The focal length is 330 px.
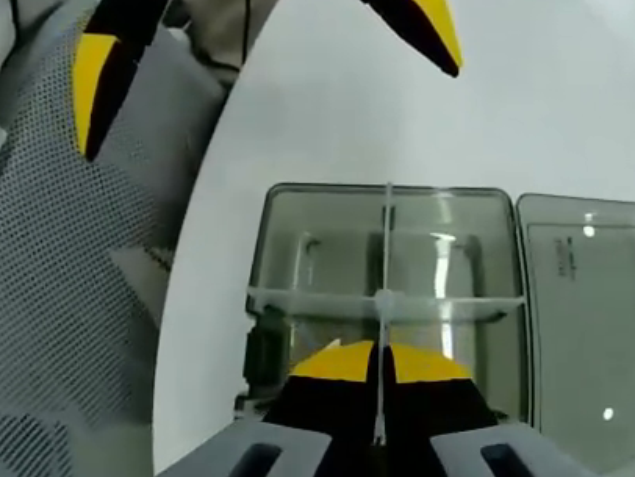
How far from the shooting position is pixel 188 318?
0.19 m

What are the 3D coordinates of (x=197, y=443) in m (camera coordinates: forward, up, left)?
(0.157, -0.119, 0.075)

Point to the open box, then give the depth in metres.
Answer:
(349, 191), 0.149 metres

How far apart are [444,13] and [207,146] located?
20.2cm

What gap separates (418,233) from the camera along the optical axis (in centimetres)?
17.6

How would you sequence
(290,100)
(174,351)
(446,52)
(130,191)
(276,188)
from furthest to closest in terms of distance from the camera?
1. (290,100)
2. (130,191)
3. (174,351)
4. (276,188)
5. (446,52)

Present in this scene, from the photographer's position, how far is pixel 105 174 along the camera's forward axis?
0.19m

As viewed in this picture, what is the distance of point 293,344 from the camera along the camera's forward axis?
162 millimetres

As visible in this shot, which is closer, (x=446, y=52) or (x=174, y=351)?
(x=446, y=52)

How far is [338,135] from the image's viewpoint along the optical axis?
0.22 metres

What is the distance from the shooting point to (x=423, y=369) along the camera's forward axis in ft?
0.30

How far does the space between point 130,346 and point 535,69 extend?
0.38 metres

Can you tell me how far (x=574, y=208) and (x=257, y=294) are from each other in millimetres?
159

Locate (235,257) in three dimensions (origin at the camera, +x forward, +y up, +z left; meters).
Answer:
(0.197, -0.012, 0.050)

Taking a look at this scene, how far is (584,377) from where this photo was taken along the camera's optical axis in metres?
0.11

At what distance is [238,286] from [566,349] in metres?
0.18

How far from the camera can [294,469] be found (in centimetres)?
5.1

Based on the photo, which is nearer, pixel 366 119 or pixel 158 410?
pixel 158 410
